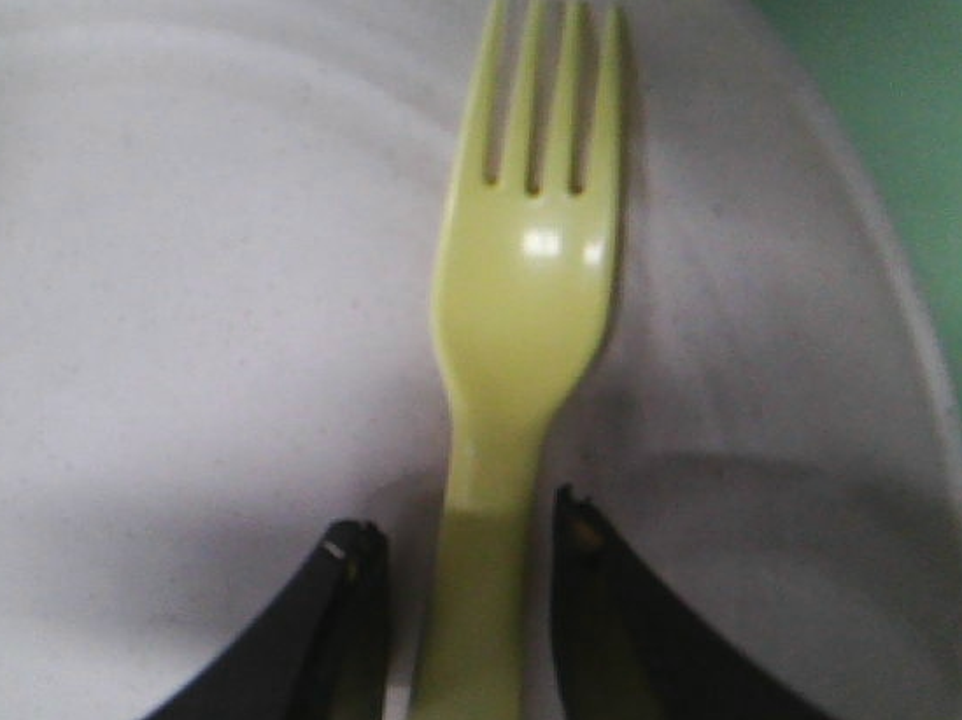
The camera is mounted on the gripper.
(1) If the plate at (176, 156) is the target, which direction of camera turn would worsen the aim, right or left?
A. right
B. left
Solution: A. right
(2) Taking min over x of the image's centre point and the plate at (176, 156), which would be picked, the object or the centre?
A. the object
B. the centre
Solution: A. the object
